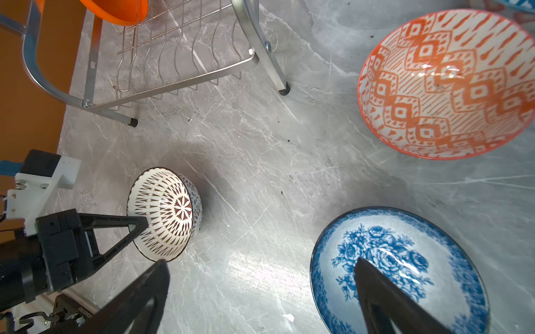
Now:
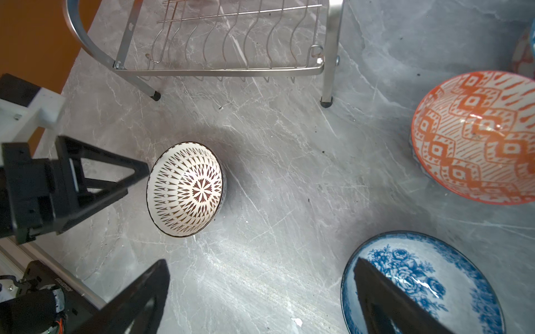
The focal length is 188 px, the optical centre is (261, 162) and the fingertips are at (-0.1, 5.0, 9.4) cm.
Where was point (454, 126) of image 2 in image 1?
[414, 83]
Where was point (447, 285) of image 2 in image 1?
[428, 256]
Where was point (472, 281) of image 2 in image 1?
[446, 248]
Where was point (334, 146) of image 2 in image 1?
[298, 132]
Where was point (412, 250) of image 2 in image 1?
[387, 225]
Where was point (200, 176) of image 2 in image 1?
[179, 194]
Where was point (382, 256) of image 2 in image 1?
[359, 236]
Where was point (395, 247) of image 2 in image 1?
[369, 225]
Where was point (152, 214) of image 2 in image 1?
[137, 242]
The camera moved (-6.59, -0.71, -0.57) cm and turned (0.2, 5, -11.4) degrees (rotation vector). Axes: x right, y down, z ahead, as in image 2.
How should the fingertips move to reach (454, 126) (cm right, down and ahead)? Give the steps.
Match in image 1: (414, 83)
Lens distortion: small
Corrected for the turn = (414, 83) rotated by (-0.2, -5, 11.4) degrees = (400, 117)
Shift in x = 400 − 454 = -54 px
Pixels from centre = 400 − 261 = 139 px
Depth = (focal length × move right − pixels from centre × move ahead) / shift = (188 × (-6.59) − 139 × (-0.57)) / (-54) = (-1238.92 − (-79.23)) / (-54) = -1159.69 / (-54) = 21.5 cm
Right of the camera ≈ 22.2 cm
Down from the camera ≈ -3.8 cm
From the fingertips = (right, down, depth) − fingertips = (22.2, -3.8, 21.5) − (-0.1, 5.0, 9.4) = (22.3, -8.8, 12.1) cm
Between the fingers? no
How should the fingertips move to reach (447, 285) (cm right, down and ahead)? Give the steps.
Match in image 1: (428, 256)
Lens distortion: small
Corrected for the turn = (428, 256) rotated by (-0.2, -5, 11.4) degrees = (381, 278)
Shift in x = 381 − 447 = -66 px
Pixels from centre = 381 − 261 = 120 px
Depth = (focal length × move right − pixels from centre × move ahead) / shift = (188 × (-6.59) − 120 × (-0.57)) / (-66) = (-1238.92 − (-68.4)) / (-66) = -1170.52 / (-66) = 17.7 cm
Right of the camera ≈ 17.6 cm
Down from the camera ≈ 10.9 cm
From the fingertips = (right, down, depth) − fingertips = (17.6, 10.9, 17.7) − (-0.1, 5.0, 9.4) = (17.7, 5.9, 8.3) cm
Between the fingers? no
